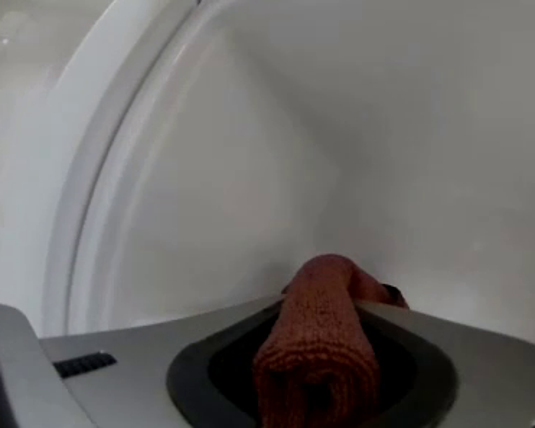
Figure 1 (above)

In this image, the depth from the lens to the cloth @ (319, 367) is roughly 6 centimetres.
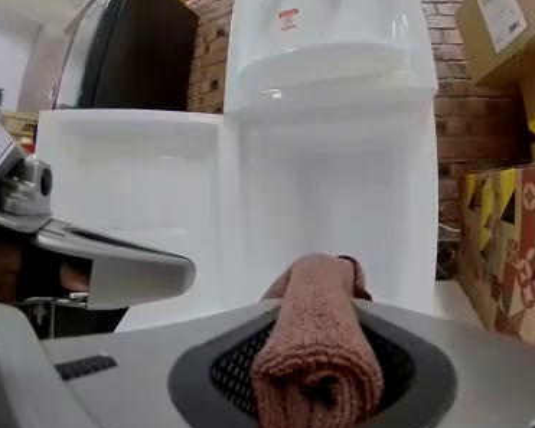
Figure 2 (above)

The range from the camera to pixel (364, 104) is 24 centimetres.
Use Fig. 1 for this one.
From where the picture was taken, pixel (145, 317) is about 10 centimetres away.
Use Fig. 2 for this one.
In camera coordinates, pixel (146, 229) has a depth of 34 centimetres.
